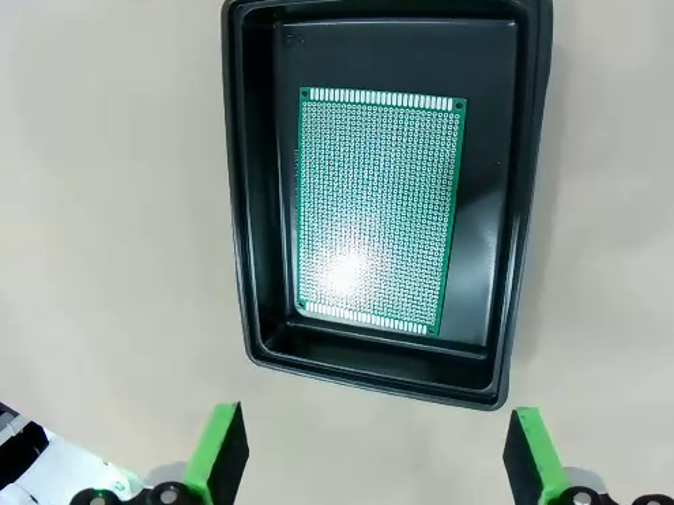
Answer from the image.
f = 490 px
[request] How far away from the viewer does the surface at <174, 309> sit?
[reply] about 12.2 in
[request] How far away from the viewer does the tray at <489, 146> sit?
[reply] about 8.2 in
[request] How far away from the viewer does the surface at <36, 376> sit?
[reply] about 16.7 in
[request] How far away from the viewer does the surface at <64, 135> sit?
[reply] about 11.8 in
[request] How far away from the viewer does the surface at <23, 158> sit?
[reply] about 12.7 in
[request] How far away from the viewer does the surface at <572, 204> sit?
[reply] about 8.0 in
